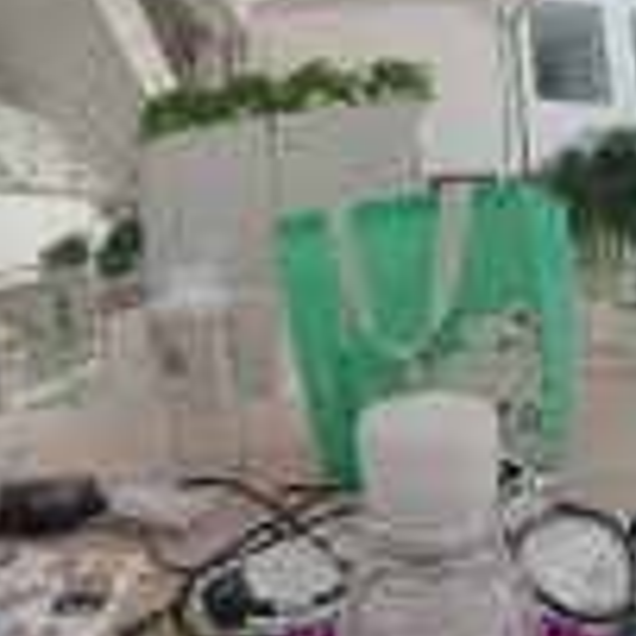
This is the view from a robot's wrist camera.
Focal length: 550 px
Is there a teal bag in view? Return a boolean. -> true
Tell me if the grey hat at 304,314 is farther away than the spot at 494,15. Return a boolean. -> no grey hat in view
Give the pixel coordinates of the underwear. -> no underwear visible
